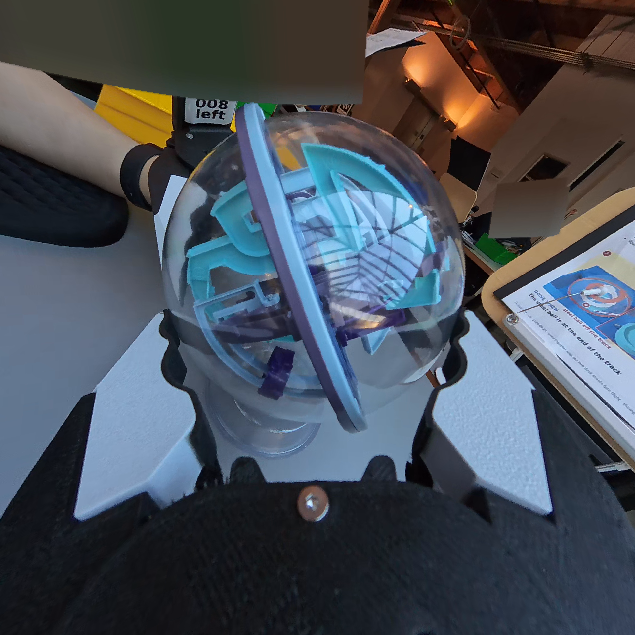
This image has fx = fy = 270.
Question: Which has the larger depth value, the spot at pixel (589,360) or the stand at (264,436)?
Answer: the spot at pixel (589,360)

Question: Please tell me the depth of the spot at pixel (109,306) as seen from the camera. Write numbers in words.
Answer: twenty-three centimetres

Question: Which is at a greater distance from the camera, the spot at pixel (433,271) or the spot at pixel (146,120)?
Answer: the spot at pixel (146,120)

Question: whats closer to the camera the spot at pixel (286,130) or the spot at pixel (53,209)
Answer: the spot at pixel (286,130)

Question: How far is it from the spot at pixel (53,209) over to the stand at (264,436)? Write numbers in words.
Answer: twenty-eight centimetres

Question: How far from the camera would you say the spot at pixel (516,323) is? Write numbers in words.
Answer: thirty-two centimetres

